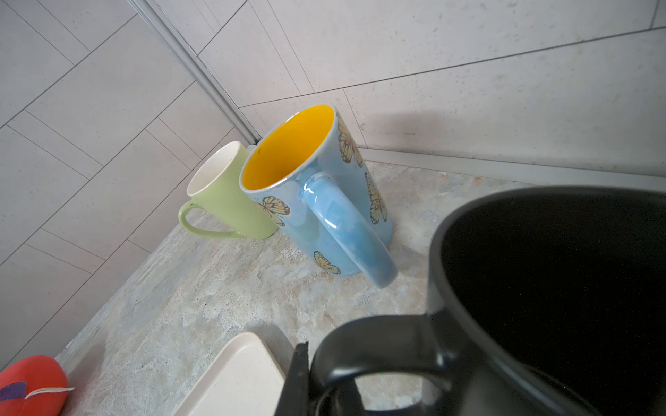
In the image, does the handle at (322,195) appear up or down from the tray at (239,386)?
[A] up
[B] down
[A]
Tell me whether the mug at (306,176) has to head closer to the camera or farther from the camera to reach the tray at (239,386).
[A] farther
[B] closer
[A]
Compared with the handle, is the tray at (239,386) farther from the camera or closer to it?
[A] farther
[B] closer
[A]
